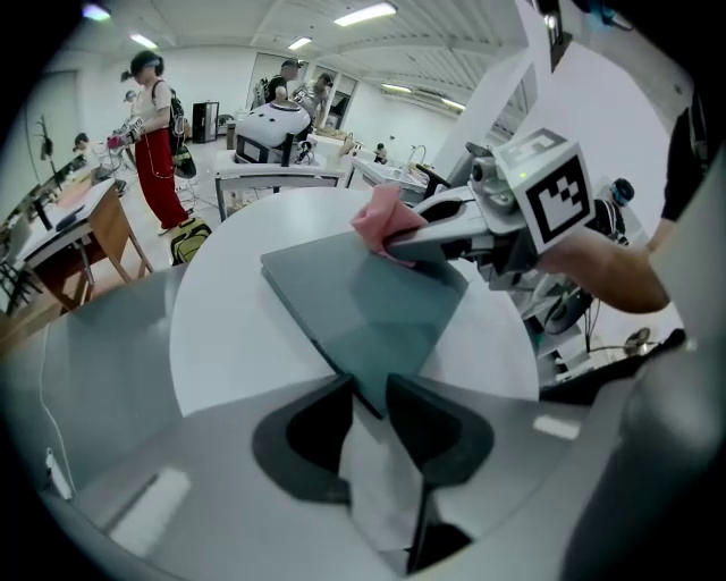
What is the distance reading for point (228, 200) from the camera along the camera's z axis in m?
0.898

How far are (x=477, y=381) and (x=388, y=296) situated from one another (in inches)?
5.26

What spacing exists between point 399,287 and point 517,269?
0.384 ft

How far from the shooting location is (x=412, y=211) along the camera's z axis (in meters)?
0.161

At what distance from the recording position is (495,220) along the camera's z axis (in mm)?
112

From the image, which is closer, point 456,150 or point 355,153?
point 456,150

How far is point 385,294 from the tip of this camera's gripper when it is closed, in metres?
0.070

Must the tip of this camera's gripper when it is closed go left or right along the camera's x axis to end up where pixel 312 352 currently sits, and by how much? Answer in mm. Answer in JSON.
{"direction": "left", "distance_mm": 47}

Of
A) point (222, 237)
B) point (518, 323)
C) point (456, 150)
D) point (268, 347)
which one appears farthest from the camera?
point (456, 150)

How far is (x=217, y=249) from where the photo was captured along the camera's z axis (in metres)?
0.134

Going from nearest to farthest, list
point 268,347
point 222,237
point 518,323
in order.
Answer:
point 268,347, point 222,237, point 518,323

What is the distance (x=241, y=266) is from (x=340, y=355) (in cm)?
12.1

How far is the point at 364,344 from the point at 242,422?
0.100m

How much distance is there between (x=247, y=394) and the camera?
0.276ft

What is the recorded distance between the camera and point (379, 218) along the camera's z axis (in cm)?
14.8

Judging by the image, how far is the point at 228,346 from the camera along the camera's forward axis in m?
0.096

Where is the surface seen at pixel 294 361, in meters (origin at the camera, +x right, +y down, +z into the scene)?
(-0.050, 0.049, 0.107)

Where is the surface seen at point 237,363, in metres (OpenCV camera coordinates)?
(-0.087, 0.049, 0.093)

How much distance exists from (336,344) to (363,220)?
10.7cm

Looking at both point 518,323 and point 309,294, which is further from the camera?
point 518,323

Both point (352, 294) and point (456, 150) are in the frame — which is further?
point (456, 150)

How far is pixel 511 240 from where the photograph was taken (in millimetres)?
114

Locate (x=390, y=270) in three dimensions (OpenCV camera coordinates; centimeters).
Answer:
(2.5, -2.1, 18.1)

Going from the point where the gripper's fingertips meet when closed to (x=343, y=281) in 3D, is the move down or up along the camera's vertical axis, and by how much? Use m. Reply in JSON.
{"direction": "up", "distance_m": 0.061}

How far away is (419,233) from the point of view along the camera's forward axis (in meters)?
0.159

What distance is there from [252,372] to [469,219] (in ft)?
0.676

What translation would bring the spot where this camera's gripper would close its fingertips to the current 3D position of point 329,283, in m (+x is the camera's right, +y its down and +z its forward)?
(-0.041, -0.060, 0.036)
